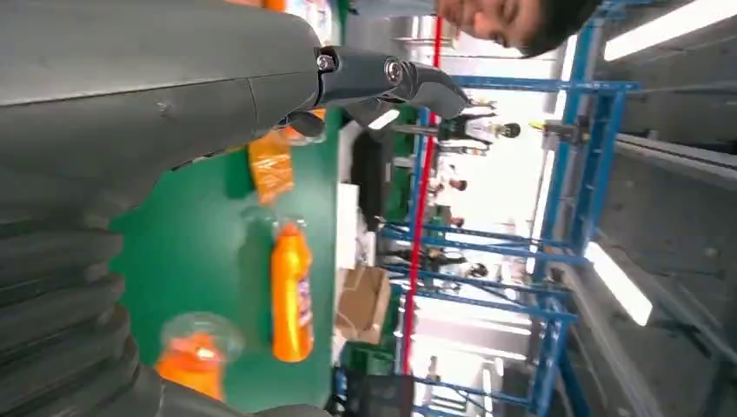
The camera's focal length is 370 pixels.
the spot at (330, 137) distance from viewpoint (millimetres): 895
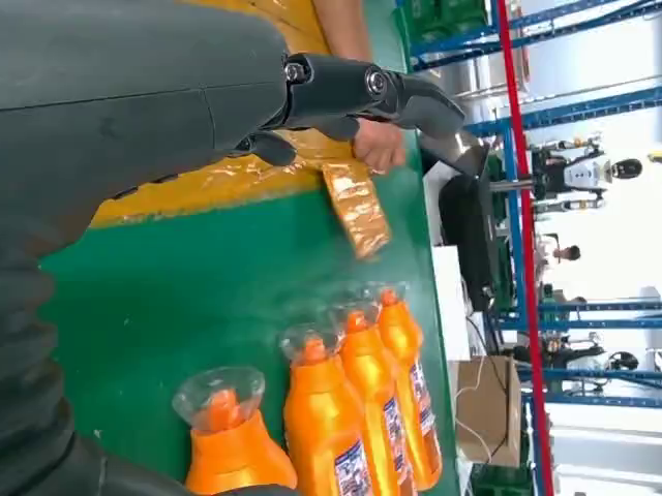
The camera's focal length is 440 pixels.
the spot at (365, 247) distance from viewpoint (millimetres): 541
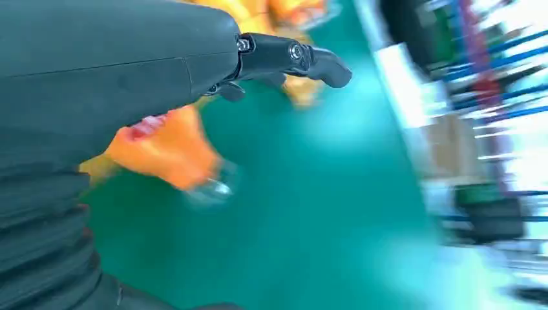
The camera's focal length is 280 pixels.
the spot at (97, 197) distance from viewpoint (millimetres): 230
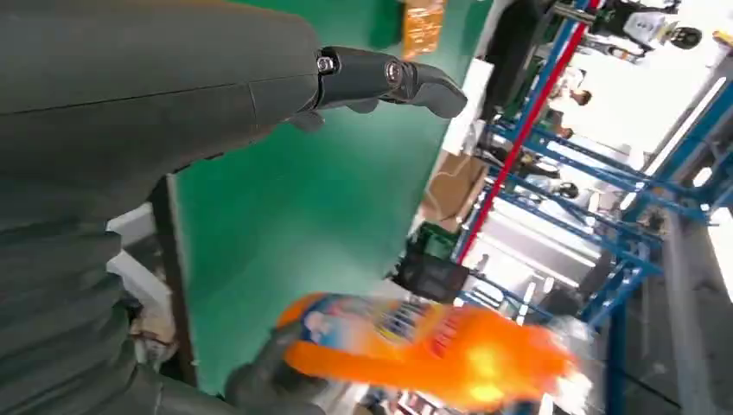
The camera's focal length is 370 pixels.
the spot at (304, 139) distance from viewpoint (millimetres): 448
